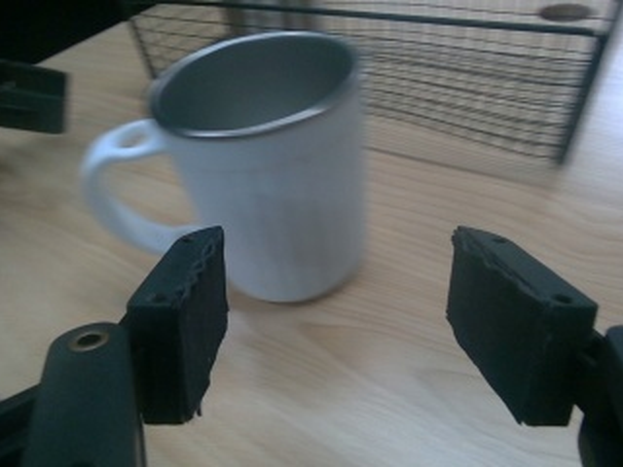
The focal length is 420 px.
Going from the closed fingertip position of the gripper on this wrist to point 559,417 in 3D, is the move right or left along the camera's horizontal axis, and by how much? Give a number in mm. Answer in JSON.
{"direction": "right", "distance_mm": 37}

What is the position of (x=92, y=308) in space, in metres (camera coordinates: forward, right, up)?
(0.228, -0.120, -0.041)

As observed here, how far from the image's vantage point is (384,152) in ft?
0.953

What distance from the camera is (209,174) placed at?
5.88 inches

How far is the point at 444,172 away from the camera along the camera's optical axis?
267 millimetres

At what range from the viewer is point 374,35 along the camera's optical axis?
43.7 centimetres

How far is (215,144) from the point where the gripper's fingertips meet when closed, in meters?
0.060

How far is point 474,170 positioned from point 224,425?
0.665 ft

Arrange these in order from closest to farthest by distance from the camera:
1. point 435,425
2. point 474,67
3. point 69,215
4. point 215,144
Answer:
point 215,144 < point 435,425 < point 69,215 < point 474,67

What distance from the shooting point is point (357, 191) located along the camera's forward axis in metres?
0.180

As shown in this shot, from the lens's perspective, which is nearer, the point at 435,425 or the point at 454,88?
the point at 435,425

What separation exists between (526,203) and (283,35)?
0.159 metres

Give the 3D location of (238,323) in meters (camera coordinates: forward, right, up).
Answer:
(0.206, -0.036, -0.044)

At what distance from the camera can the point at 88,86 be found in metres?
0.453

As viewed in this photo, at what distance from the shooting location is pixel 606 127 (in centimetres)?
27.6

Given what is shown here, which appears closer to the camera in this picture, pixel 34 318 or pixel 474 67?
pixel 34 318

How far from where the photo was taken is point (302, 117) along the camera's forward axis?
13.6 centimetres

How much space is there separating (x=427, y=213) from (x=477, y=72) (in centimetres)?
17.6

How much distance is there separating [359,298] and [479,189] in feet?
0.345

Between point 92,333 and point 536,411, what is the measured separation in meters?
0.076

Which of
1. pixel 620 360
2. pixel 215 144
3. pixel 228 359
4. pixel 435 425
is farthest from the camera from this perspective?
pixel 228 359

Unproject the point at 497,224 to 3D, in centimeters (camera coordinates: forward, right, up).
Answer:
(23.0, 10.0, 0.5)

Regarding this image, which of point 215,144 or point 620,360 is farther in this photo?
point 215,144

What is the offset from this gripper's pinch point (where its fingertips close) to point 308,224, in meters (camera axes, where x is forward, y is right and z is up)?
(0.057, -0.008, 0.012)

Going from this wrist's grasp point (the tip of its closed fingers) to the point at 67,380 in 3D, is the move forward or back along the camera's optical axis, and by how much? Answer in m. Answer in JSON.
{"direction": "back", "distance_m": 0.055}

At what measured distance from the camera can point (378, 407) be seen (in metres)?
0.170

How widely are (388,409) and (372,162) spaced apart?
166 mm
